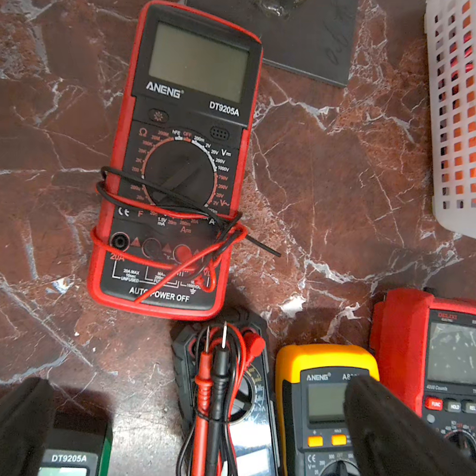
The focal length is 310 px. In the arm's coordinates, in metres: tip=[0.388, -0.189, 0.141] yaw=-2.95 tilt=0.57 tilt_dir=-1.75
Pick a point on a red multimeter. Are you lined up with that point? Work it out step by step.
Red multimeter: pixel (178, 160)
Where the gripper would land: (162, 317)
Gap right in the picture ~ 0.009 m
Gap up in the picture ~ 0.091 m
Picture right, in the arm's axes = (cos(yaw), sin(yaw)) = (cos(-2.95), sin(-2.95)) = (-0.982, -0.190)
Picture up, in the arm's axes = (-sin(yaw), cos(yaw)) = (0.190, -0.982)
Move = gap right * picture right + gap up * picture up = 0.009 * (-0.982, -0.190) + 0.091 * (0.190, -0.982) = (0.008, -0.091) m
Goal = tip + move = (0.388, -0.189) + (0.008, -0.091) = (0.396, -0.280) m
Distance to move = sqrt(0.008**2 + (-0.091)**2) = 0.091 m
Lined up (within 0.02 m)? 0.091 >= 0.02, so no
